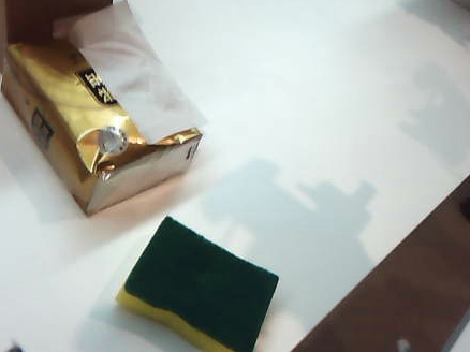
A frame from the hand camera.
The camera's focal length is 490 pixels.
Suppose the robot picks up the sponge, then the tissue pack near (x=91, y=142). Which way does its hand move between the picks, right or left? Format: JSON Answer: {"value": "left"}
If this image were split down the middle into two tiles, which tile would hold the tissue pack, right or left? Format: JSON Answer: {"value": "left"}
